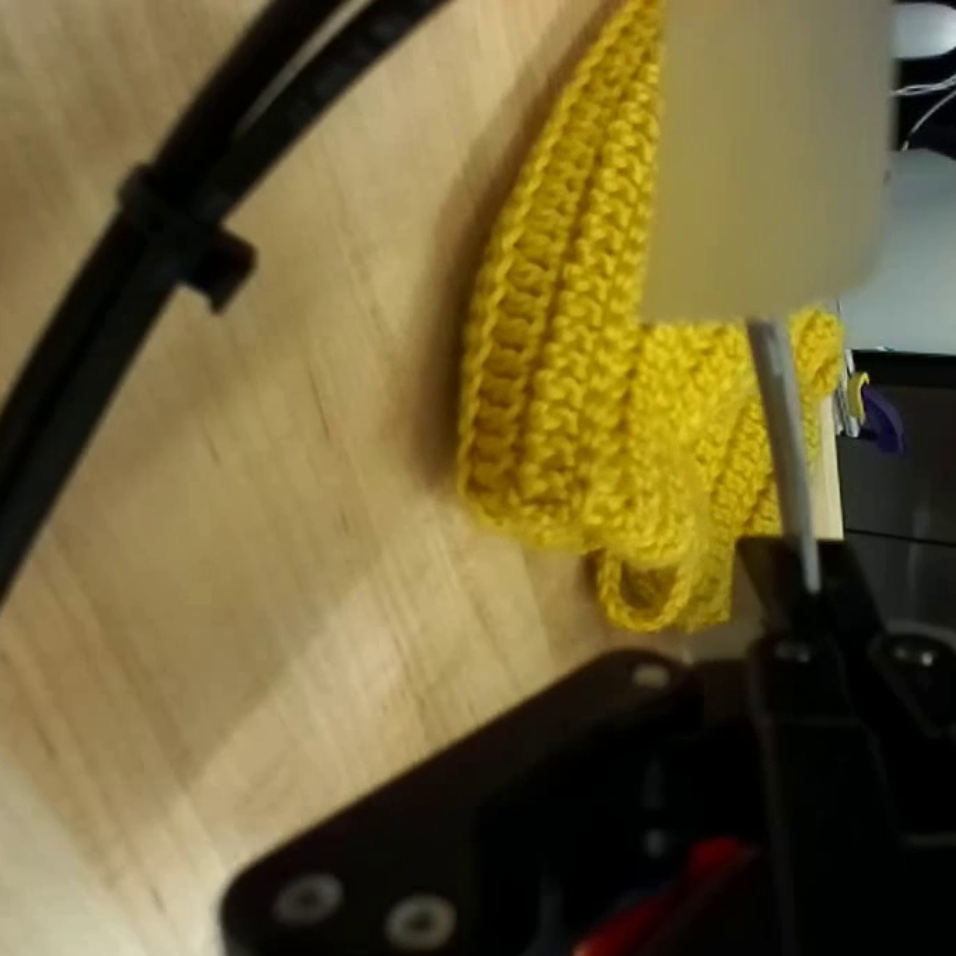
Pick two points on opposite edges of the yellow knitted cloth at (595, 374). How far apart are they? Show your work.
Physical size ≈ 14.5 cm
Edge pixels: (546, 125), (646, 628)
Size in the image = √((646 - 546)² + (628 - 125)²) = 513 px
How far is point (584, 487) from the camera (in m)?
0.227
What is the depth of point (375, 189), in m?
0.226
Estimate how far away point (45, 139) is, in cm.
16.6
